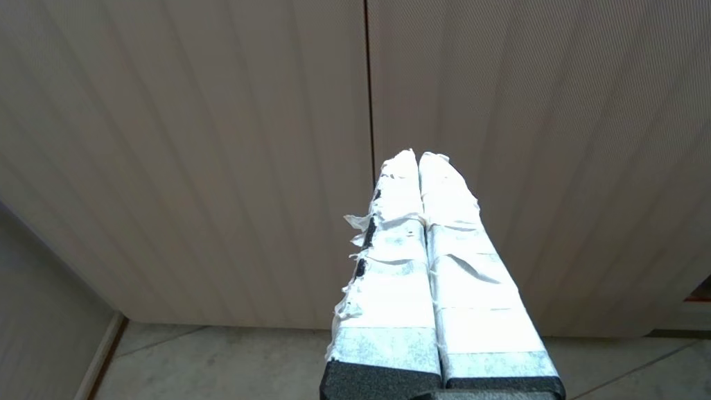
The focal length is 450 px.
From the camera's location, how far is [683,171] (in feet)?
1.321

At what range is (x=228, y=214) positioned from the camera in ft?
1.679

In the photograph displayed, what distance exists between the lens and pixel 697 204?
0.435m

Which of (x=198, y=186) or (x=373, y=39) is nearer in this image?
(x=373, y=39)

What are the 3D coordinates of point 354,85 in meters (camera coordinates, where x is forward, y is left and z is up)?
(0.360, 0.000, 0.090)

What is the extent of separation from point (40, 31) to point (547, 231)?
1.623 feet

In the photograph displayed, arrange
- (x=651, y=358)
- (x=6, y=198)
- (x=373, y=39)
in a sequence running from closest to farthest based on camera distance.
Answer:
(x=373, y=39)
(x=6, y=198)
(x=651, y=358)

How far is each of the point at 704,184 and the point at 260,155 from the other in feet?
1.384

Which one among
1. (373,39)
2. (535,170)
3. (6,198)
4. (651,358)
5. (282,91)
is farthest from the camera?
(651,358)

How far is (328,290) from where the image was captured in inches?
24.88

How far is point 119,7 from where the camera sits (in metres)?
0.329

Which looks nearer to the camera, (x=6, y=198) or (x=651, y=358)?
(x=6, y=198)

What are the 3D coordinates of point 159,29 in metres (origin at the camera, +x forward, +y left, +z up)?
(0.339, 0.142, 0.125)

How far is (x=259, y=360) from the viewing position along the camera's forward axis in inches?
30.27

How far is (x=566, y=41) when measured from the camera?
31.4cm

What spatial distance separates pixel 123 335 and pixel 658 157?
843mm

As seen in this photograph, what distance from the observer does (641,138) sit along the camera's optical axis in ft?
1.232

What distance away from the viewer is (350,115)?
0.384m

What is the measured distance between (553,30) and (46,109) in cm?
42.6

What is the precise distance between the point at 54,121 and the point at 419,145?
33.2 cm

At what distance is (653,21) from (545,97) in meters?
0.086

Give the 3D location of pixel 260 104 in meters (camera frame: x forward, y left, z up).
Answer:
(0.384, 0.079, 0.080)

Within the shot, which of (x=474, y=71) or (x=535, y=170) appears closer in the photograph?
(x=474, y=71)
